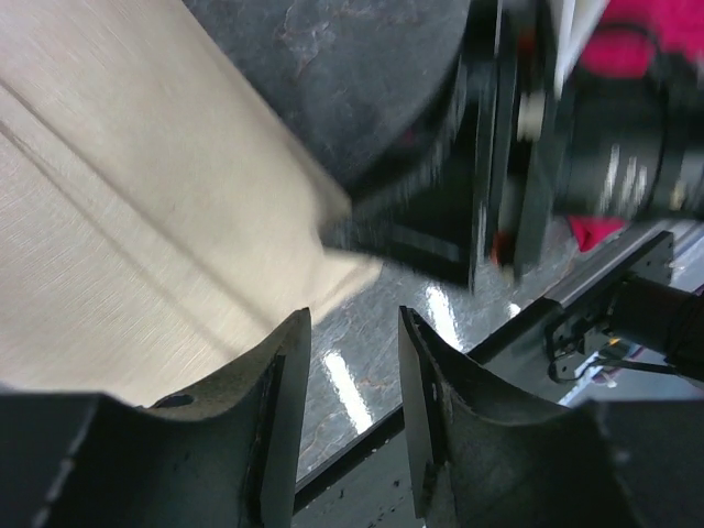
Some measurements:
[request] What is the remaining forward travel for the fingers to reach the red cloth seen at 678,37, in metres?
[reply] approx. 0.249 m
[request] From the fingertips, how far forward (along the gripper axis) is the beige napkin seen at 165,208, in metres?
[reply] approx. 0.069 m
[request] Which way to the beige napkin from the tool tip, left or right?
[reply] left
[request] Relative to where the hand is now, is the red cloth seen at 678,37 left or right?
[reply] right
